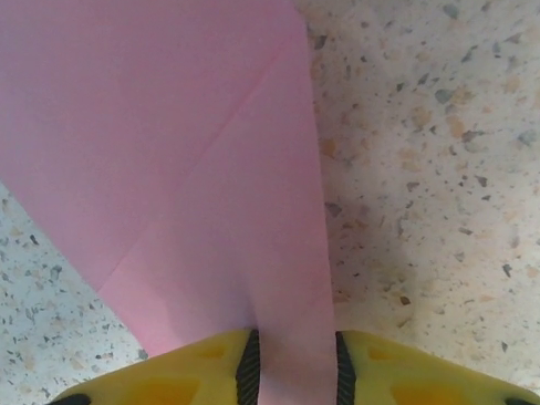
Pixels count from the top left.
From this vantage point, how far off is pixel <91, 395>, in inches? 2.5 in
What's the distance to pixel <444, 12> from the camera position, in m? 0.080 m
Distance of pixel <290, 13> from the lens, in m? 0.091 m
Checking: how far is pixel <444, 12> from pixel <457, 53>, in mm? 8 mm
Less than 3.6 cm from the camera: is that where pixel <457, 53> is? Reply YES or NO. NO
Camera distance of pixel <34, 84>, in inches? 4.7 in
